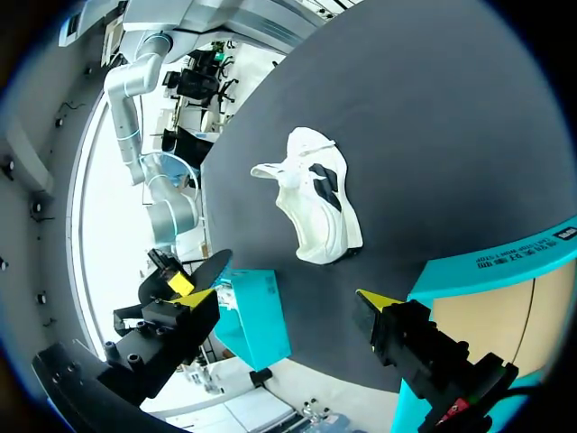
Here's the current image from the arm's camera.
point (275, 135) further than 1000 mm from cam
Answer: No.
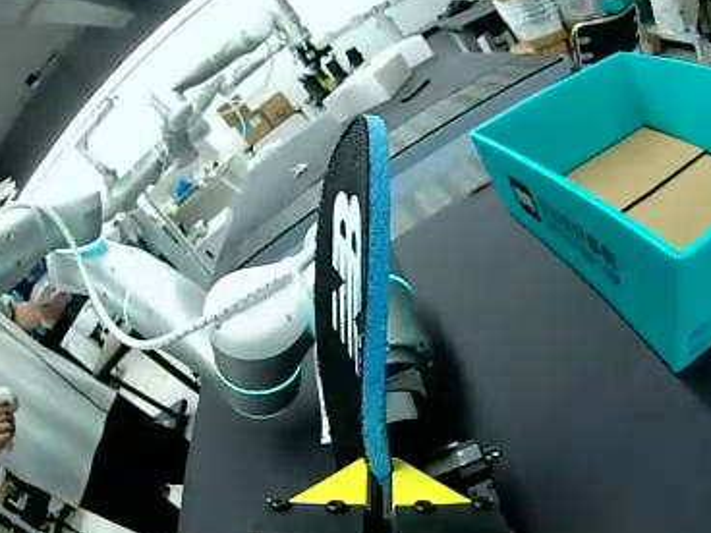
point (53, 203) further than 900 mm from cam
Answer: No.
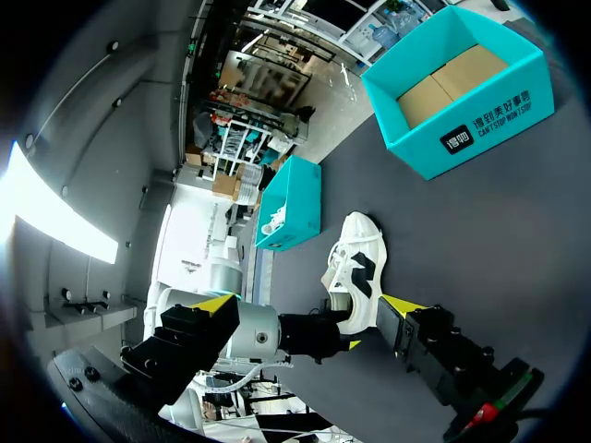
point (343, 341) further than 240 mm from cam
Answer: Yes.
